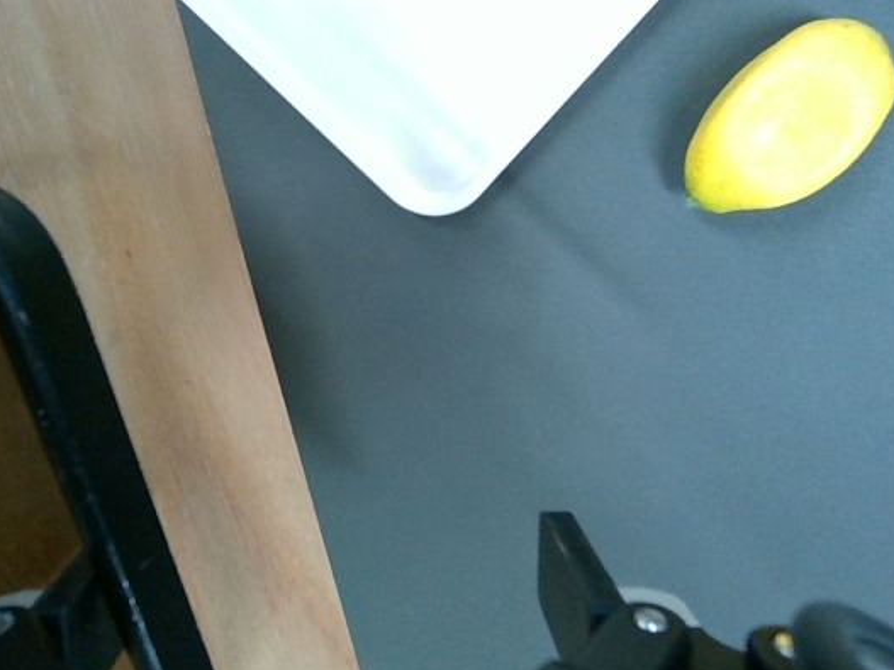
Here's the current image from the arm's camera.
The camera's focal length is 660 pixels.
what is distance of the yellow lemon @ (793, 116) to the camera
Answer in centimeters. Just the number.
25.0
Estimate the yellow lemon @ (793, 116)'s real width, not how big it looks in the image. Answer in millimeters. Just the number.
56
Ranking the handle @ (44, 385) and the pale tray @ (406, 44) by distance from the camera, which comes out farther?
pale tray
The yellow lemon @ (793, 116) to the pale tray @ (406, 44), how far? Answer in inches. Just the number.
6.9
